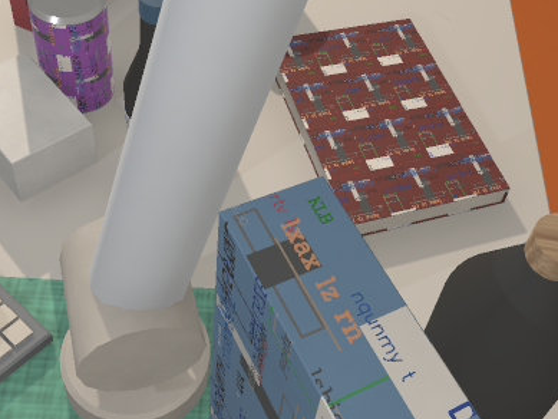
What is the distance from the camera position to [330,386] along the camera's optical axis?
1.171ft

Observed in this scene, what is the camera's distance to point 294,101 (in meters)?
0.843

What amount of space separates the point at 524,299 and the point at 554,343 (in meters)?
0.031

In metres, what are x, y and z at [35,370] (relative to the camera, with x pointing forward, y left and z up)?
(0.686, 0.185, -0.123)

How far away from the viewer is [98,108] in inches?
33.08

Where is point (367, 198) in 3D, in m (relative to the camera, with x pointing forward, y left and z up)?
(0.779, -0.081, 0.010)

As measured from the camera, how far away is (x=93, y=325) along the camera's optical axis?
0.557m

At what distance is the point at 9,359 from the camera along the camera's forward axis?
675mm

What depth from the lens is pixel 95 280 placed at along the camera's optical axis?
1.839 feet

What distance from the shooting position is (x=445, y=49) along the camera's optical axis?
94.1 centimetres

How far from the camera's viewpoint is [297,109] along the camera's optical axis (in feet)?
2.744
